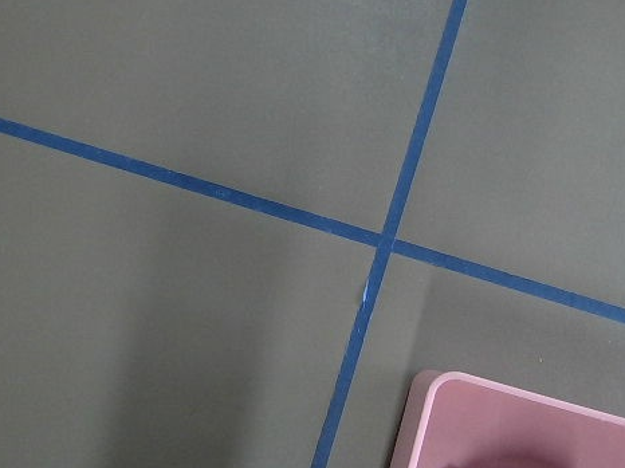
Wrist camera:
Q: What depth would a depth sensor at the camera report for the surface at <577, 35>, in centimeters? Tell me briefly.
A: 44.9 centimeters from the camera.
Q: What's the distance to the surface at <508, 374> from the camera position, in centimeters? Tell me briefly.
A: 42.4 centimeters.
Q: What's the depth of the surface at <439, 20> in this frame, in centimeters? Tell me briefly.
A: 45.1 centimeters from the camera.
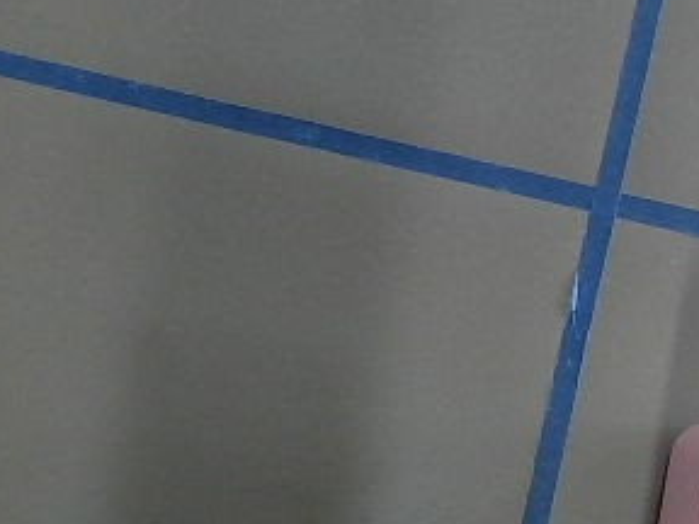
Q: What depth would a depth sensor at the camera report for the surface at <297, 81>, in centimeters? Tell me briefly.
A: 44.3 centimeters from the camera.
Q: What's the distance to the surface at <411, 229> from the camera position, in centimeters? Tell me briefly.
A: 43.7 centimeters.
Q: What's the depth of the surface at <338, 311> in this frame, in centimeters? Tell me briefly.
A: 43.9 centimeters from the camera.
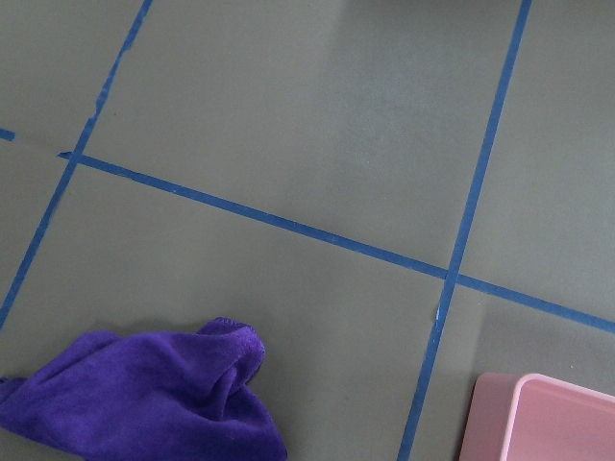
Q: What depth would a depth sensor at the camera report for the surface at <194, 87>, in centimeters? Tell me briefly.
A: 47.3 centimeters from the camera.
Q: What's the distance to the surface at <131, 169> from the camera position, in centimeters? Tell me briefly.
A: 45.5 centimeters.
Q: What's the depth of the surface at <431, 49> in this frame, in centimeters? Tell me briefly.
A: 47.7 centimeters from the camera.
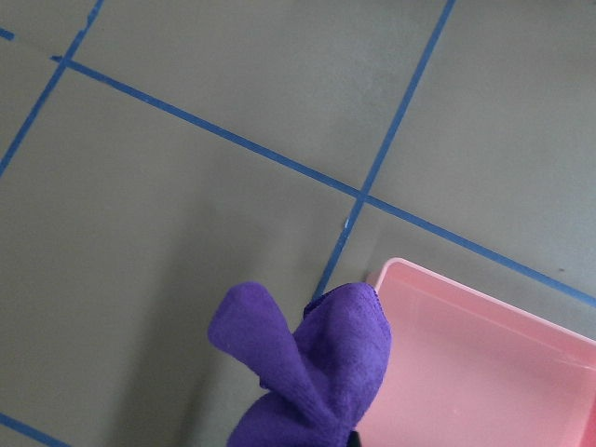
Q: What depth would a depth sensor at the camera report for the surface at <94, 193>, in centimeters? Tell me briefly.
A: 50.3 centimeters from the camera.
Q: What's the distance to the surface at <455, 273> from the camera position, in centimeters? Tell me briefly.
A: 51.4 centimeters.
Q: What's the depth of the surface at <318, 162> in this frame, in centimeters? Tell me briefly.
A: 52.4 centimeters from the camera.
